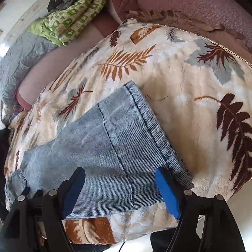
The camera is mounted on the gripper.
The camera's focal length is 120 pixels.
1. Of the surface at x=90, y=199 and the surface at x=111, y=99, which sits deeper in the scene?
The surface at x=111, y=99
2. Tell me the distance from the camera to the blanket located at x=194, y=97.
13.5 cm
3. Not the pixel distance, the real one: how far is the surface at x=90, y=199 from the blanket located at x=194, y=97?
18.7 cm
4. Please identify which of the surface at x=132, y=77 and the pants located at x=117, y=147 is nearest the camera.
The pants located at x=117, y=147
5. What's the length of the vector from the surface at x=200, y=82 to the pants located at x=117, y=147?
14.7 cm
